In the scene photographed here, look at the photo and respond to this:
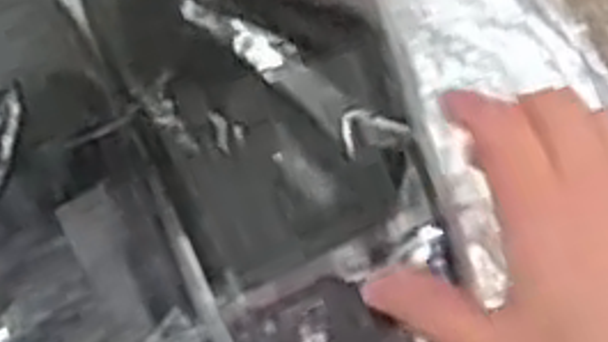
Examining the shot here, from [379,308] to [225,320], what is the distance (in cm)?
5.4

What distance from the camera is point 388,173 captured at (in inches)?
20.48

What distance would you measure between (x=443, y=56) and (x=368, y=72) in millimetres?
45

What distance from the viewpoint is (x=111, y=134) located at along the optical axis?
0.50m

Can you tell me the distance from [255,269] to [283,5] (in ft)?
0.32

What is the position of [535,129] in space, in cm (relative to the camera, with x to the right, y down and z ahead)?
(8.0, -1.4, 48.5)

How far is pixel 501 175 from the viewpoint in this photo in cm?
47.7

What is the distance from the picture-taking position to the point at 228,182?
20.00 inches

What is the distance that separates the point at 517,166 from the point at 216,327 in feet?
0.39

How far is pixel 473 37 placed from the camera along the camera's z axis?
1.861 ft

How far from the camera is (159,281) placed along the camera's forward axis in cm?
50.0

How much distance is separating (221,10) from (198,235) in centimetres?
8.1

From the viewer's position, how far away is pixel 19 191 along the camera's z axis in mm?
492

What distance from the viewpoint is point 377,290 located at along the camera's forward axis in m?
0.50

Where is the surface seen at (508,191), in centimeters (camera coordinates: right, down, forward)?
(6.9, 0.7, 47.6)

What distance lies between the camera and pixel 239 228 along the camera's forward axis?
19.98 inches

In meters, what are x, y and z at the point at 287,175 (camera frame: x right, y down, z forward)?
(-0.006, 0.002, 0.512)
